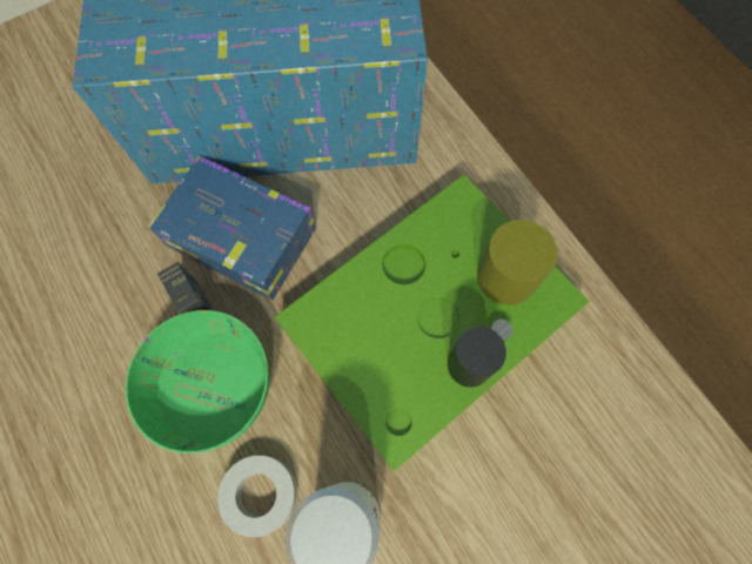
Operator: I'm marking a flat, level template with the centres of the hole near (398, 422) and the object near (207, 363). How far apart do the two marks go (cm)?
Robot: ~16 centimeters.
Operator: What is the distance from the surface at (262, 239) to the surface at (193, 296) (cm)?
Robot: ~7 centimeters.
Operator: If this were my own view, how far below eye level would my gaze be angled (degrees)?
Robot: ~71 deg.
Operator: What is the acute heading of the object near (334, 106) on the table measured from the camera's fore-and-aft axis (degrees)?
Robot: ~88 deg.
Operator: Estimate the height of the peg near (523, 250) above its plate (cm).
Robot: ~6 centimeters.
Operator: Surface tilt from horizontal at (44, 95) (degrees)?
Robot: ~0 deg.
